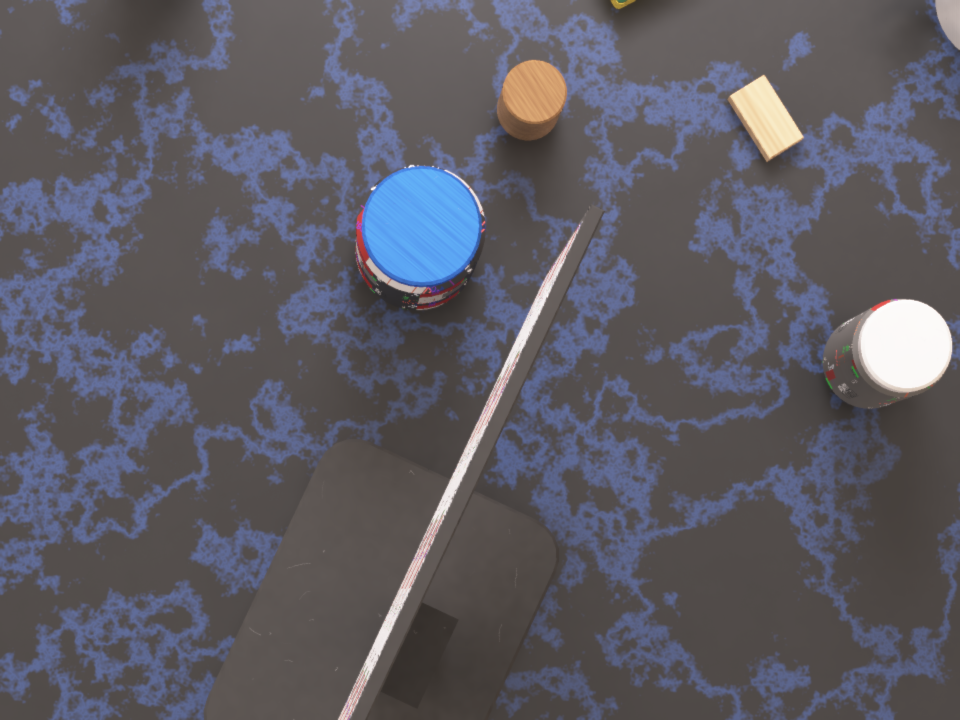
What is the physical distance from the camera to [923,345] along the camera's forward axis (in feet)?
6.255

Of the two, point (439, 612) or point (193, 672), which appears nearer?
point (439, 612)

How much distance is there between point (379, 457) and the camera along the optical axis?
2.021 m

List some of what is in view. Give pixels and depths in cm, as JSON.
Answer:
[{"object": "block", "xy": [765, 118], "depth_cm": 204.3}, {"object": "jar", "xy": [887, 354], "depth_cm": 190.5}]

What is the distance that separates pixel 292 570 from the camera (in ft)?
6.603

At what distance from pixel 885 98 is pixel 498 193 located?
26.5 cm

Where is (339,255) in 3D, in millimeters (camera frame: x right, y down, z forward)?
(-92, -69, 2039)

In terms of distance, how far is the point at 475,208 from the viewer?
1907 mm

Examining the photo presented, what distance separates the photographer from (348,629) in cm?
201.1

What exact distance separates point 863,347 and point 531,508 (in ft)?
0.853

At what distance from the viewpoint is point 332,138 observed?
2.045m

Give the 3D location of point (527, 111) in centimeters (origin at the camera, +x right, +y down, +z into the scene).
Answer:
(3.0, -15.8, 197.7)

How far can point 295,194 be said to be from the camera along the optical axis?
6.696 ft

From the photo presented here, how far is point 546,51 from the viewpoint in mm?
2056

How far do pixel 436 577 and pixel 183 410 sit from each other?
0.648 feet

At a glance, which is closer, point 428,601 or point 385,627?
point 385,627

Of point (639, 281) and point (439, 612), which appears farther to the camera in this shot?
point (639, 281)

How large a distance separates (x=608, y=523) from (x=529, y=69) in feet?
0.990
